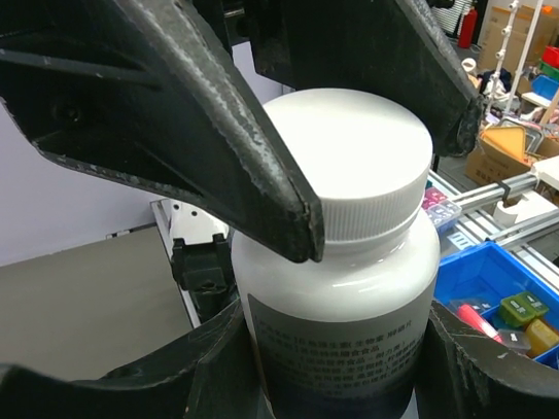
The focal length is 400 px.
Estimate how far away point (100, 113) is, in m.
0.091
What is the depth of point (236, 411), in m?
0.101
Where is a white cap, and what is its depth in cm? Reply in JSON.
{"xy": [360, 147], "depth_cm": 7.6}
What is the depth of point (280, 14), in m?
0.103
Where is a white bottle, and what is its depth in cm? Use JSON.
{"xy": [337, 322], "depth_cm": 8.2}
